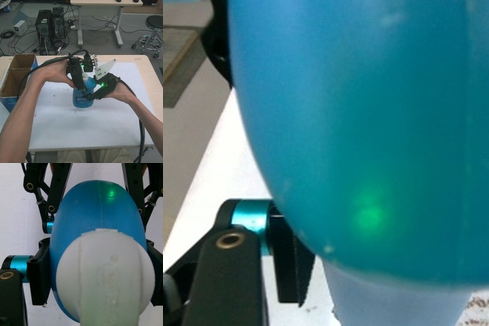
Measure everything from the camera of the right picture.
Range to the surface at (179, 151)?
Looks like 1.217 meters.
From the camera, how far is the surface at (311, 161)?
0.053 meters.
Estimate the camera's range to the surface at (183, 99).
1.395 meters from the camera.
The bottle near (429, 135) is how far from the surface at (180, 134)?
1.354 meters or so.
Checking: how far is the bottle near (429, 135) from my camera right now?
0.048 meters from the camera.
Distance of the surface at (242, 273) from camera < 0.1 meters? (yes/no)
Yes.
